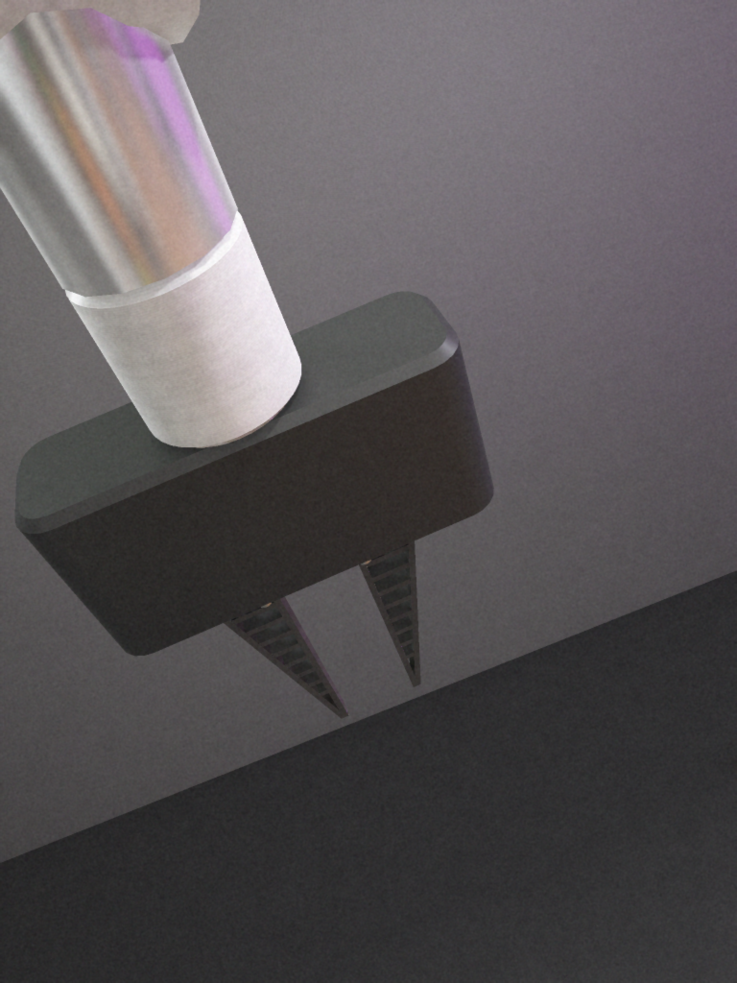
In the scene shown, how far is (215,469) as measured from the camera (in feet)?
0.696

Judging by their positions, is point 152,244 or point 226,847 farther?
point 226,847

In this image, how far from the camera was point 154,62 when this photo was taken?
0.156m

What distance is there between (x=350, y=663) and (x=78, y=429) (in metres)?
2.044

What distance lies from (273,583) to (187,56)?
77.33 inches

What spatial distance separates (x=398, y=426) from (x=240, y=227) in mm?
67

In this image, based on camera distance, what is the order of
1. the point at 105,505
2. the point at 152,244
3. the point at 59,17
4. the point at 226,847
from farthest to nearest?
the point at 226,847 → the point at 105,505 → the point at 152,244 → the point at 59,17

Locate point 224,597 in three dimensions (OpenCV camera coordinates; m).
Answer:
(-0.043, 0.032, 0.243)

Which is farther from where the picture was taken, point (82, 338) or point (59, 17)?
point (82, 338)

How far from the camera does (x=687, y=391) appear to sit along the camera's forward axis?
2.271 metres

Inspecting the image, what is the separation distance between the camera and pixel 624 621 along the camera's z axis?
2321mm

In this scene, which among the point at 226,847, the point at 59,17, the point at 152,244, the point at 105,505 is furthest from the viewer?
the point at 226,847

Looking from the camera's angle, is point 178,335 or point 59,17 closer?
point 59,17

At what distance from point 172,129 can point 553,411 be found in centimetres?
211.5

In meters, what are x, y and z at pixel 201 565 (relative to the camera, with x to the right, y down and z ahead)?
(-0.048, 0.021, 0.232)

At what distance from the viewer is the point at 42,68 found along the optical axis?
0.144 meters

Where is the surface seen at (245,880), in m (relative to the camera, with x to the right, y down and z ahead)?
(-0.265, 0.838, 1.749)

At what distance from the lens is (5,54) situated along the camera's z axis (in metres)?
0.141

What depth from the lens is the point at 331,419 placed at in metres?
0.213

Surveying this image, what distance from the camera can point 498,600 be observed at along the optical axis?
7.450ft

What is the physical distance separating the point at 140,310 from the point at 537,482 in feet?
6.945

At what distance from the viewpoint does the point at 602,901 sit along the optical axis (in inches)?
55.18

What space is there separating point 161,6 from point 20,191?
45 millimetres
